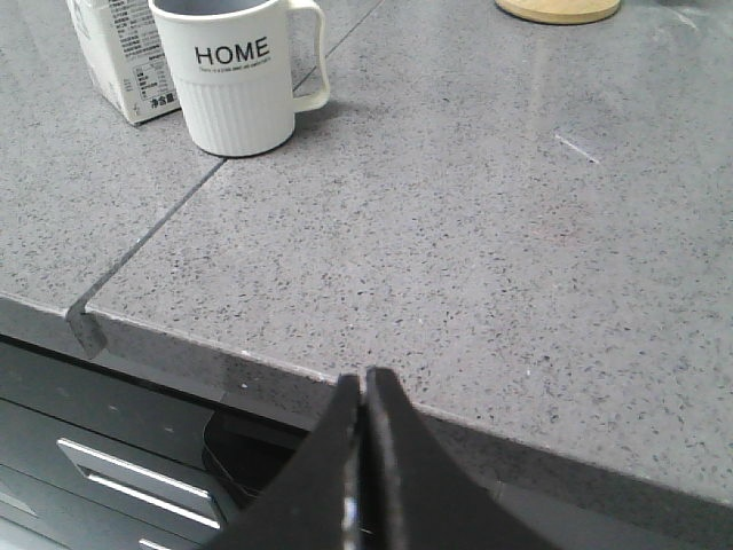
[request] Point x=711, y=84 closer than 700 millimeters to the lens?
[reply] Yep.
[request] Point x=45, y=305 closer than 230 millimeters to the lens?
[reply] Nope.
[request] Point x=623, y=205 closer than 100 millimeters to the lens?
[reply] Nope.
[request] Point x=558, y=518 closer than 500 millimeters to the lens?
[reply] Yep.
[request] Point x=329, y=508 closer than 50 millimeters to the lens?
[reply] Nope.
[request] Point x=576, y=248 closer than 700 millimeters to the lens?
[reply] Yep.
